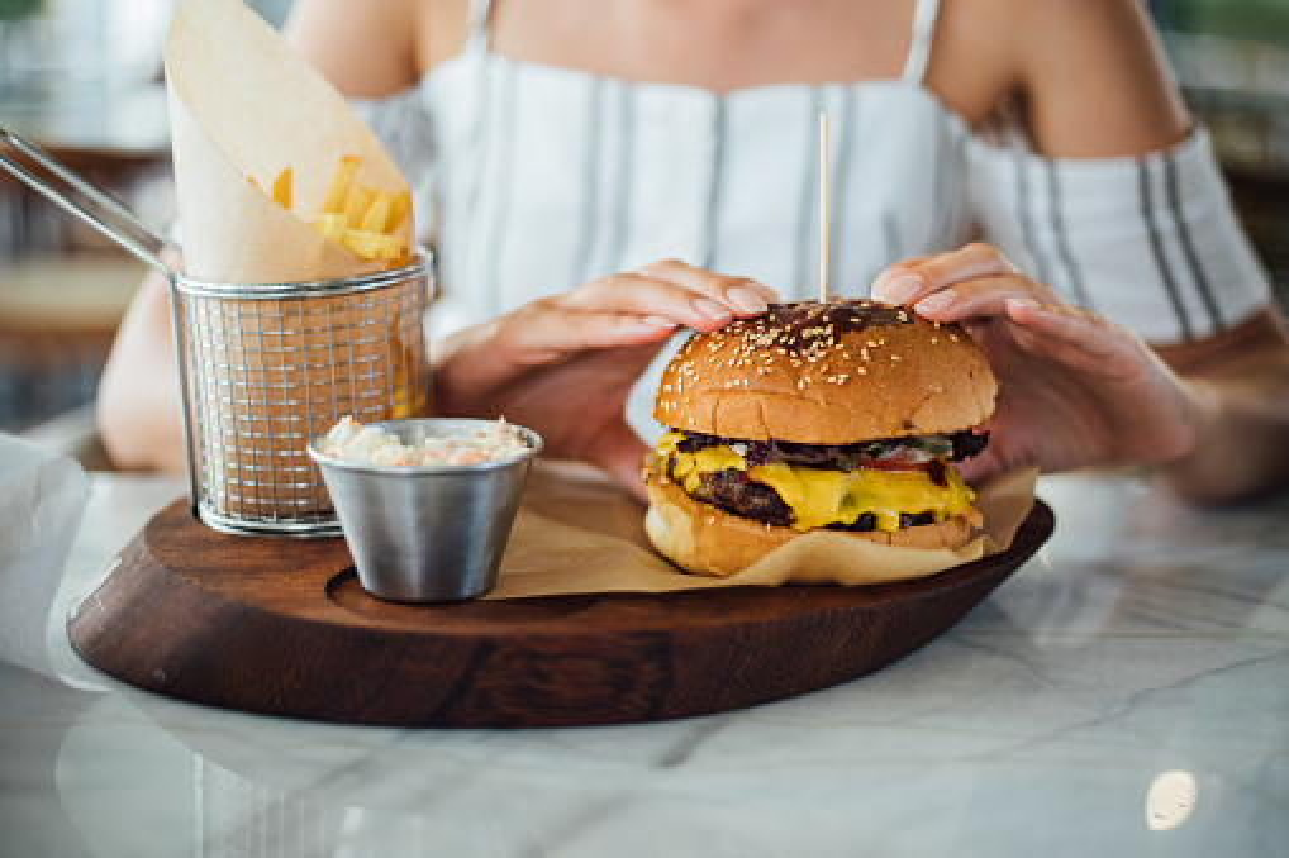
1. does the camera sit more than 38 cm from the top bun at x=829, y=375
Yes.
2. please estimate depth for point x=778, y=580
65.4 cm.
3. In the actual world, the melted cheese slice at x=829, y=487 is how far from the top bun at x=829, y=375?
3.8 cm.
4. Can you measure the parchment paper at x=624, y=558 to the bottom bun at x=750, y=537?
4.3 cm.
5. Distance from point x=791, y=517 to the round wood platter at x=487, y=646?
12.9 cm.
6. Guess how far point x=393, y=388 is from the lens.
70.0 cm.
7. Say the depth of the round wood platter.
60.0 cm.
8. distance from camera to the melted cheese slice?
68.2 cm.
